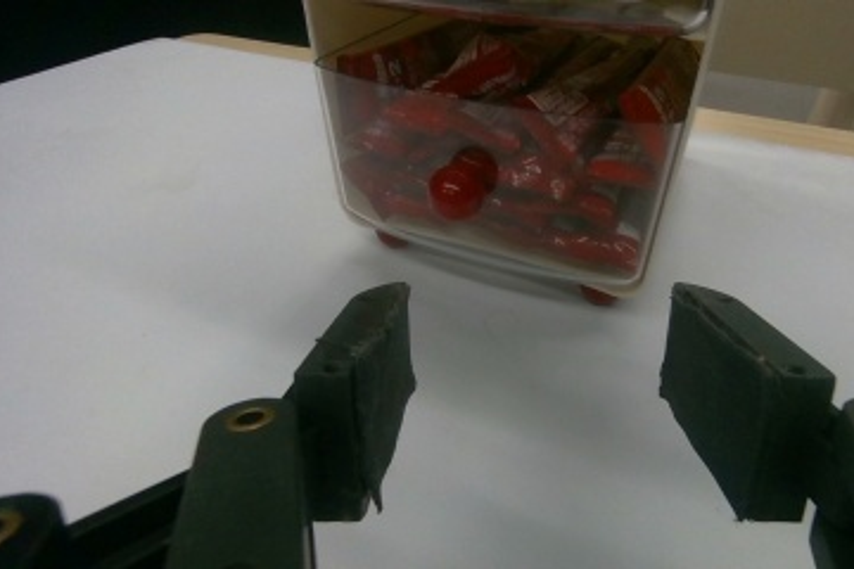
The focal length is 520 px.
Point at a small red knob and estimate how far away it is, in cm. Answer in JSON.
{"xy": [461, 186], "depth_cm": 15.6}
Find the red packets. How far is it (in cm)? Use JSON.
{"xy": [492, 72], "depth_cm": 17.1}
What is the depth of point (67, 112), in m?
0.336
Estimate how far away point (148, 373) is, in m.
0.177
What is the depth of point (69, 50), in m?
0.535
